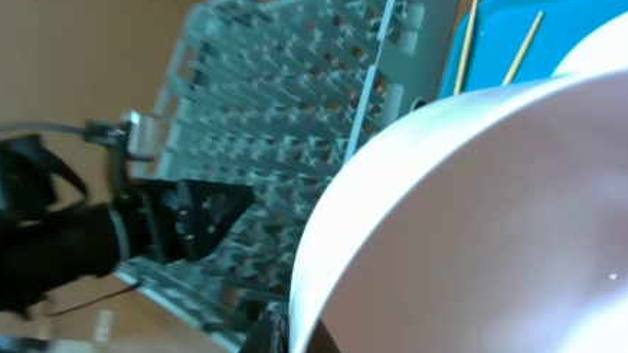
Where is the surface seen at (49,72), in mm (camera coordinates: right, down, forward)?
(-483, -190, 822)

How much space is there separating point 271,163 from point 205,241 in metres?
0.296

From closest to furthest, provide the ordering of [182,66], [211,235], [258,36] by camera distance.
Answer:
1. [211,235]
2. [258,36]
3. [182,66]

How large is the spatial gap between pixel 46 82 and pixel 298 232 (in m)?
0.574

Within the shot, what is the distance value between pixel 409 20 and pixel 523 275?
0.433 metres

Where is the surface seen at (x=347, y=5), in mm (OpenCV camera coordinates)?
(44, -227, 617)

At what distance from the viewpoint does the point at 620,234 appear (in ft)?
0.400

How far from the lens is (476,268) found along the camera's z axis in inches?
5.03

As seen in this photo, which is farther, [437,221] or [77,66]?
[77,66]

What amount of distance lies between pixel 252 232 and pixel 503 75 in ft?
1.223

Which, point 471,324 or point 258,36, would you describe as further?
point 258,36

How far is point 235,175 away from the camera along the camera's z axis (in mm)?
731

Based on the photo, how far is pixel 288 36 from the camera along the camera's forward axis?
708 mm

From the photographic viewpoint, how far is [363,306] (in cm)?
11.4

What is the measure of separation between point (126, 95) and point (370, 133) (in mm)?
621

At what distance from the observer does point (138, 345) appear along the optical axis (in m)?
0.825

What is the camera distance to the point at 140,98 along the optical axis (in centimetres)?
93.6

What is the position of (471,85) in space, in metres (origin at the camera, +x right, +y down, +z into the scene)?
(0.167, -0.097, 0.505)

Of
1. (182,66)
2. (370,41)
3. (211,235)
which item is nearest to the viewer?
(211,235)

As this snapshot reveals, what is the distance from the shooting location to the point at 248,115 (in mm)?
752

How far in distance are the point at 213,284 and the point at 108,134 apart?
31.2 centimetres

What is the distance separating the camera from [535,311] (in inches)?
5.15

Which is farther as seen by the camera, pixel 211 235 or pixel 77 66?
pixel 77 66
